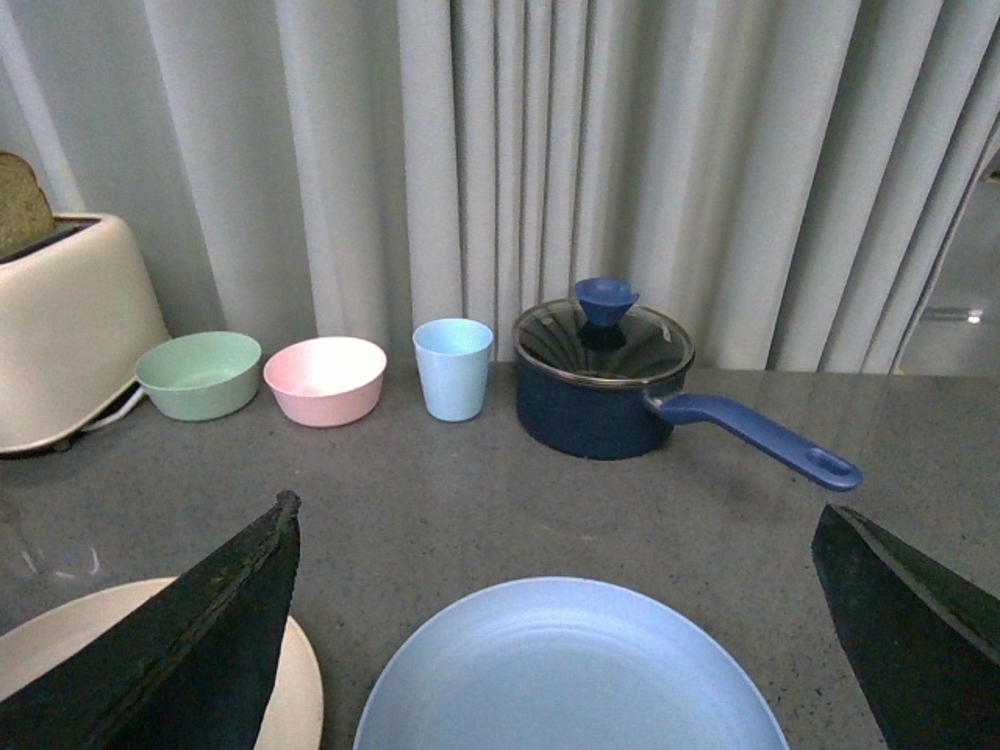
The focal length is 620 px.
If the cream toaster were in the middle of the frame, which direction, right or left, would the camera turn to put the light blue cup there instead? right
For a person standing opposite the camera and facing it, which side of the light blue cup is the cream toaster on from their point of view, right or left? right
Which half of the photo could be discarded by mistake without losing the green bowl near [224, 358], right or left? right
